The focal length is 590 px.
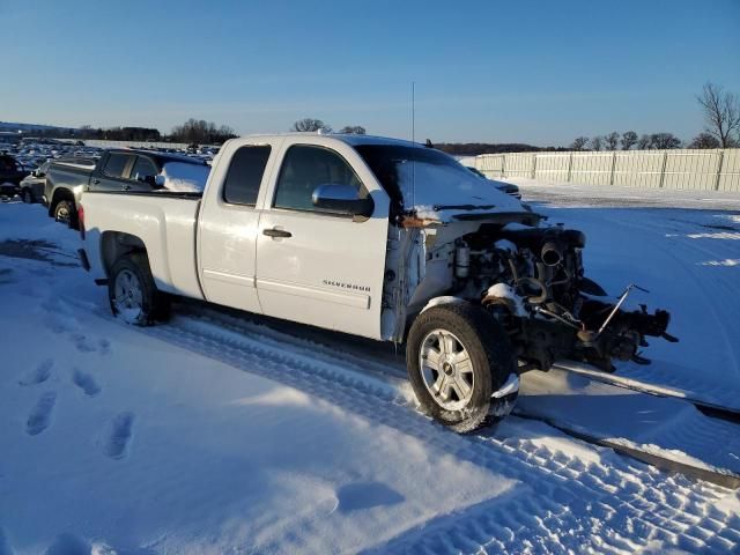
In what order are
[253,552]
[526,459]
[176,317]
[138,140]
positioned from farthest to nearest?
[138,140] → [176,317] → [526,459] → [253,552]

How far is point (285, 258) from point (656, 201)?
25.0 meters

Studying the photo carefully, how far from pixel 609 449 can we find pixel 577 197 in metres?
26.1

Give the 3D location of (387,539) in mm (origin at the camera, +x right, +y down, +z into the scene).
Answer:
(81, 1190, 2668)

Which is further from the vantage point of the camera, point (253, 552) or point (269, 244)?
point (269, 244)

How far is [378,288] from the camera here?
4.13 meters

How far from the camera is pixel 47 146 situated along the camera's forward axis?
5372cm

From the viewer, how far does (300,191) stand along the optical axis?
4.68 m

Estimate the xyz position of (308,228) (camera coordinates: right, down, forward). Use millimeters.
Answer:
(-470, -374, 4465)

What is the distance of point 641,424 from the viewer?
3986 millimetres

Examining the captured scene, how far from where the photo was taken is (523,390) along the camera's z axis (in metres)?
4.55

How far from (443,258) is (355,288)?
67cm

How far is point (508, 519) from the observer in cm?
289

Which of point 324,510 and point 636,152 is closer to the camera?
point 324,510

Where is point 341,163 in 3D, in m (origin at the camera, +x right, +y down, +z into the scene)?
(-0.22, -0.87, 4.48)

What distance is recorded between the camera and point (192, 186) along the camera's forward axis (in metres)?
7.18

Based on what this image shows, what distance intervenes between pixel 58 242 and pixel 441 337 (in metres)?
9.10

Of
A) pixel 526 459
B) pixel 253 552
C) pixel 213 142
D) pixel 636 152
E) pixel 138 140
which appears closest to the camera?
pixel 253 552

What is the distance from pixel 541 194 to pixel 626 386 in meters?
25.7

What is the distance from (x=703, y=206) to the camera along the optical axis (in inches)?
909

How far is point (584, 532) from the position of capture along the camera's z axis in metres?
2.81

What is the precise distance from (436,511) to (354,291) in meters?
1.77

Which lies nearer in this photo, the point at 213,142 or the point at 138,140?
the point at 213,142
